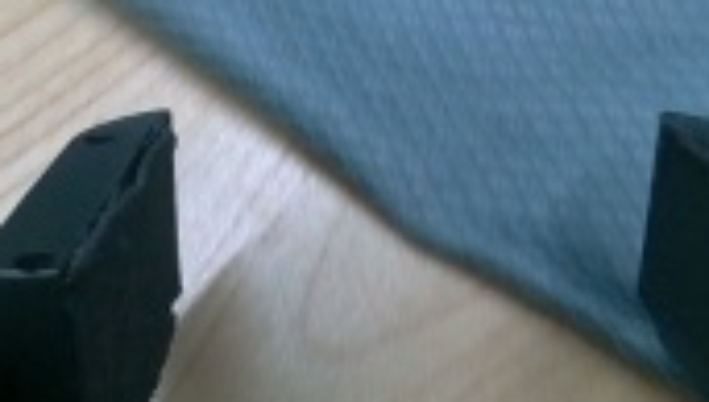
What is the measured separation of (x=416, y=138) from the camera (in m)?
0.118

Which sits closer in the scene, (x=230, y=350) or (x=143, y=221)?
(x=143, y=221)

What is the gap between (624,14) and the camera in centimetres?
12.6

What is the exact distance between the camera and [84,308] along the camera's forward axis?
0.224ft

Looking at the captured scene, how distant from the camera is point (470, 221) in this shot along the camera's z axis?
11.3cm

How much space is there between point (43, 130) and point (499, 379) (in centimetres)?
6.9

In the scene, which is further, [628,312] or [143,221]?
[628,312]

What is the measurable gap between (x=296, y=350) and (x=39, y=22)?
0.209 feet

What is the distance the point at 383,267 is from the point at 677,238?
3.7 centimetres

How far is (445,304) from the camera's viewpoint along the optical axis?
0.109 meters

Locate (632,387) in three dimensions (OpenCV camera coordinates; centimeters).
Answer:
(3.1, 2.1, 10.4)

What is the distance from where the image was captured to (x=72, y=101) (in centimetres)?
12.4

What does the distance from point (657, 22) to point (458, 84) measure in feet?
0.098

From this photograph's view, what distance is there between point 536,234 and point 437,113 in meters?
0.021

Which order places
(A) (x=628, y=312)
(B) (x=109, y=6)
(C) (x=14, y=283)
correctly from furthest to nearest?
(B) (x=109, y=6)
(A) (x=628, y=312)
(C) (x=14, y=283)

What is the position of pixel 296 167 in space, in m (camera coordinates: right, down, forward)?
(-0.008, -0.005, 0.118)

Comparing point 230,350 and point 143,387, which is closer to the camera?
point 143,387

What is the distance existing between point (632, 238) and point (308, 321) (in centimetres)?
4.1

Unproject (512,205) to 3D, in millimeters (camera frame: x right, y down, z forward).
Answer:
(20, 0, 114)

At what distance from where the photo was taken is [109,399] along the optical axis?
0.074 metres

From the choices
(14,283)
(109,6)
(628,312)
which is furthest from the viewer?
(109,6)

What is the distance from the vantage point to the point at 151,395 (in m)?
0.096

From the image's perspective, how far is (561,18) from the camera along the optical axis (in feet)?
0.413
